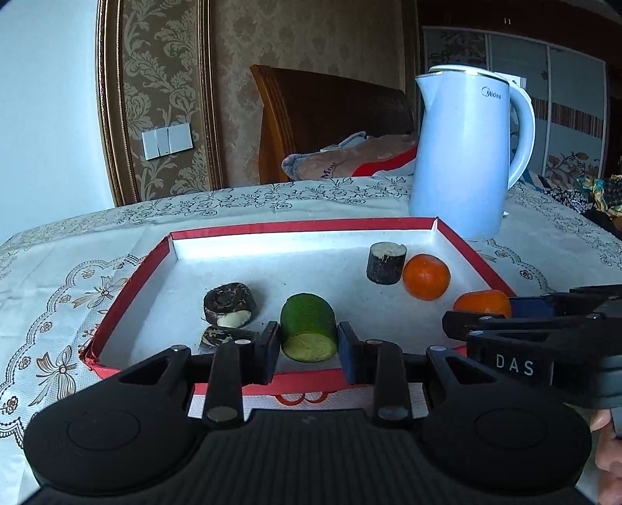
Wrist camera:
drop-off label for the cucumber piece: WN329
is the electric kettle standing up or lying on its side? standing upright
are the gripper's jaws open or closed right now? the gripper is open, with a gap between its jaws.
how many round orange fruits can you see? two of them
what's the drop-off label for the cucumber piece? the cucumber piece's drop-off label is WN329.
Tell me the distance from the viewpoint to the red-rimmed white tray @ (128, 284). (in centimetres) I'd say 22.1 centimeters.
